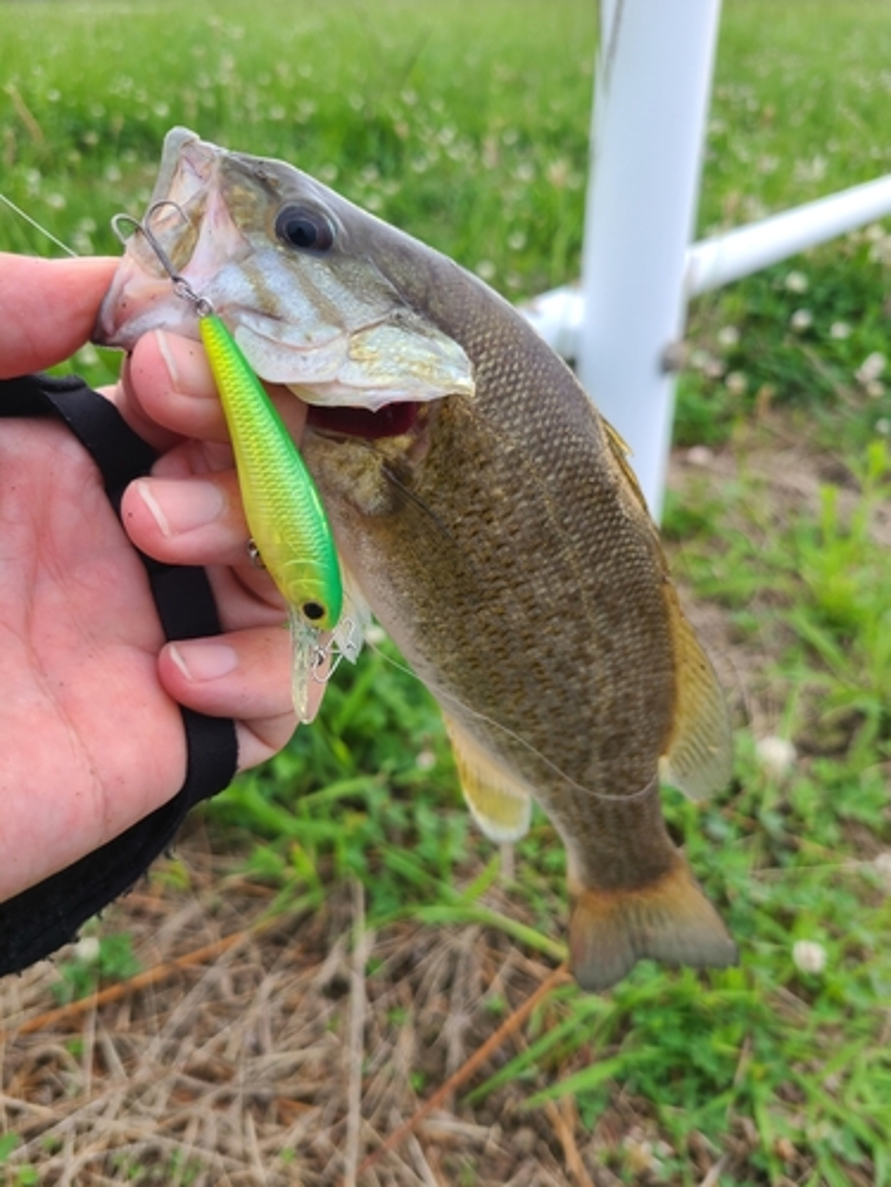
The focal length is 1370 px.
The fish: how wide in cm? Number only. 5.0
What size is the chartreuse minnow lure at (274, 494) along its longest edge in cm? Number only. 7.3
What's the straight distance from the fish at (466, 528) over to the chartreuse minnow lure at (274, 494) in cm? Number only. 3.9
